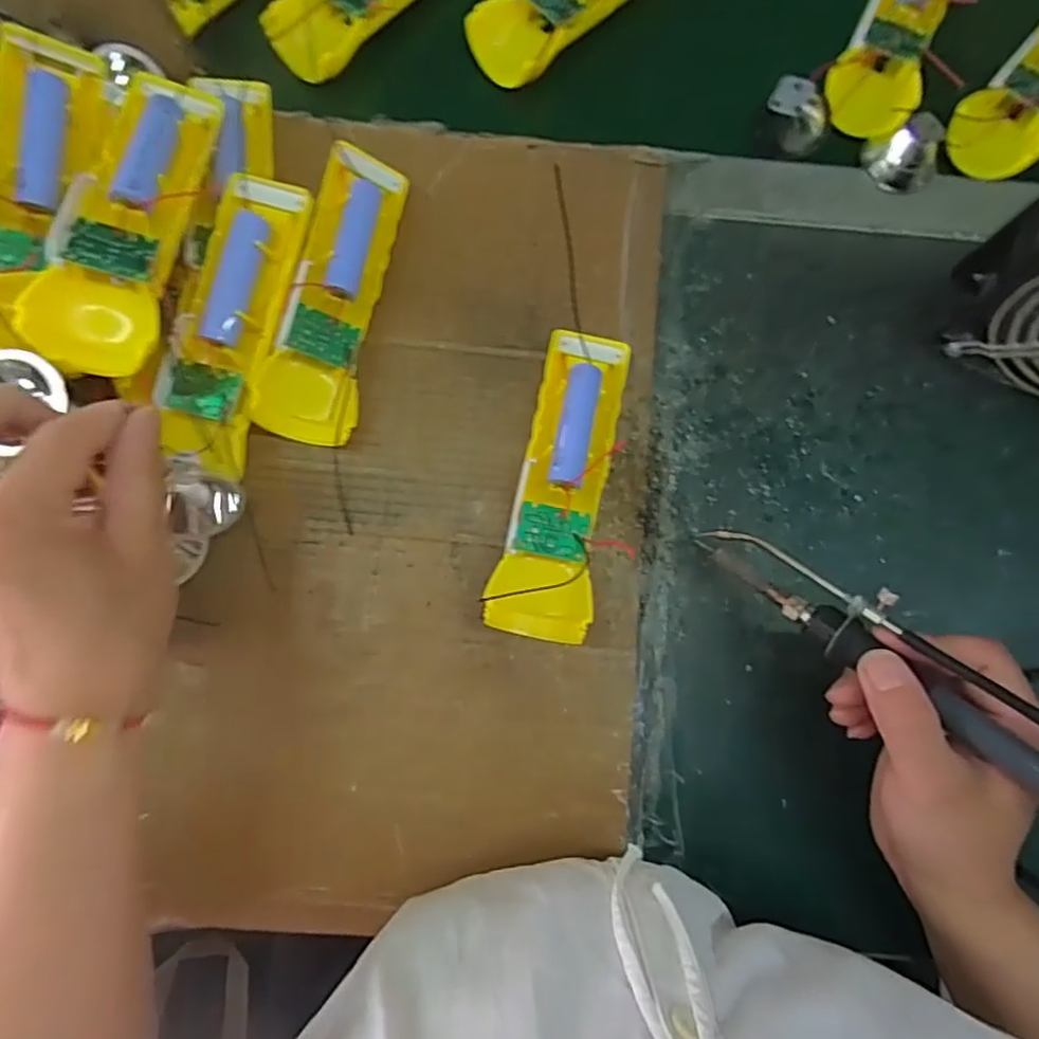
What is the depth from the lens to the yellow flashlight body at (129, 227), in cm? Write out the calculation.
Edge pixels: (200, 92), (63, 371)
Actual span across the view ~ 14.4 cm
Apparent span = sqrt((200 - 63)**2 + (371 - 92)**2) = 311 px
Focal length ~ 640 px
Depth = focal length * actual span / apparent span = 640 * 14.4 / 311 = 29.6 cm
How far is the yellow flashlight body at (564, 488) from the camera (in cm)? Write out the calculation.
Edge pixels: (598, 336), (530, 639)
Actual span across the view ~ 16.0 cm
Apparent span = sqrt((598 - 530)**2 + (639 - 336)**2) = 311 px
Depth = focal length * actual span / apparent span = 640 * 16.0 / 311 = 32.9 cm
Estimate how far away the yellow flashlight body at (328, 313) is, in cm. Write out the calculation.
Edge pixels: (359, 148), (296, 441)
Actual span across the view ~ 15.9 cm
Apparent span = sqrt((359 - 296)**2 + (441 - 148)**2) = 300 px
Depth = focal length * actual span / apparent span = 640 * 15.9 / 300 = 33.9 cm
